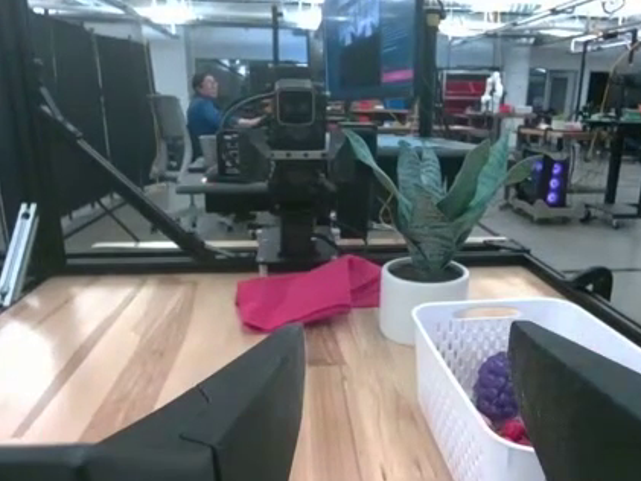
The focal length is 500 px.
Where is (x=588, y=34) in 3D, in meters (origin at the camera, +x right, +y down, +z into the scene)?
(2.753, -2.120, 4.887)

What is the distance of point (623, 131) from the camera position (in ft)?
14.608

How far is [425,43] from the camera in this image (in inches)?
39.38

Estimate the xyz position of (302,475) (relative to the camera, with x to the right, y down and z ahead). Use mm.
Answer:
(-13, 167, 347)

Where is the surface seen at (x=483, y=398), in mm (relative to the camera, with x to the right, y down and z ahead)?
(130, 126, 381)

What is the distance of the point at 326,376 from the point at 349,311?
120 mm

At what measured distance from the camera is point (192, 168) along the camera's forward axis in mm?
1306

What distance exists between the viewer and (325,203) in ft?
2.467

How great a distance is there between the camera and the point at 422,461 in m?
0.356

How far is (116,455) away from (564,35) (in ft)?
19.235

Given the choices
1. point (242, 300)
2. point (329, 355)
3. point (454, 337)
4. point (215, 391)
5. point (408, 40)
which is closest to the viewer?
point (215, 391)

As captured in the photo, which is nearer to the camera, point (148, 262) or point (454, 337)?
point (454, 337)

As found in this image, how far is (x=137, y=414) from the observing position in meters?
0.420

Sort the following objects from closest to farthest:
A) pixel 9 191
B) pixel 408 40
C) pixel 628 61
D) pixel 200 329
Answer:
1. pixel 200 329
2. pixel 9 191
3. pixel 408 40
4. pixel 628 61

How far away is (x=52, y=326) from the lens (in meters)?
0.590

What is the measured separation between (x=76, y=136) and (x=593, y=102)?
5294 mm

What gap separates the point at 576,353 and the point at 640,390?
0.015 m

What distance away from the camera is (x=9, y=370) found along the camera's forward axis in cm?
49.3

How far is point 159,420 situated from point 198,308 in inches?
23.11

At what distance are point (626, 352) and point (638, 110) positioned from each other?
16.785 feet

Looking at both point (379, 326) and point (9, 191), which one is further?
point (9, 191)

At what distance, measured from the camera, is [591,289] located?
0.645 metres

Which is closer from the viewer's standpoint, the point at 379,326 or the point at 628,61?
the point at 379,326
